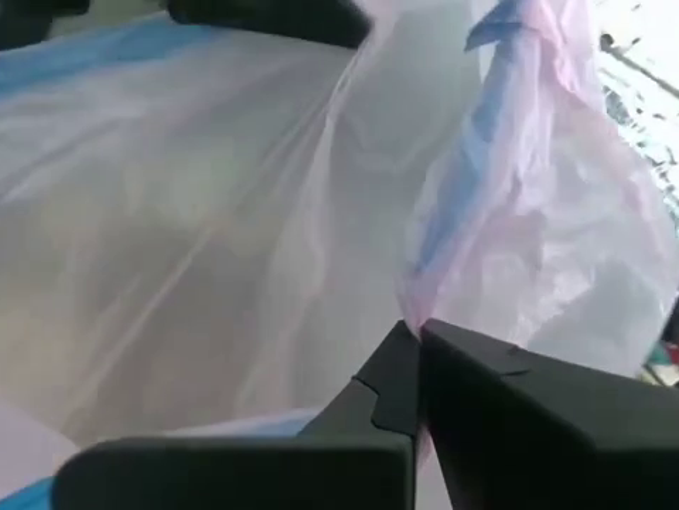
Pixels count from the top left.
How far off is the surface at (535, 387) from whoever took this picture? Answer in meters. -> 0.056 m
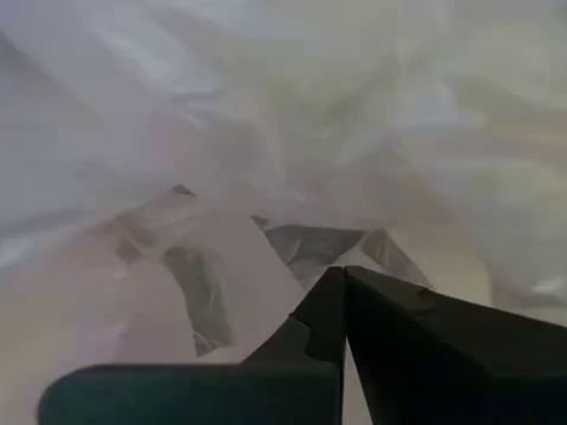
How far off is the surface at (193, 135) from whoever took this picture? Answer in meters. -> 0.201 m
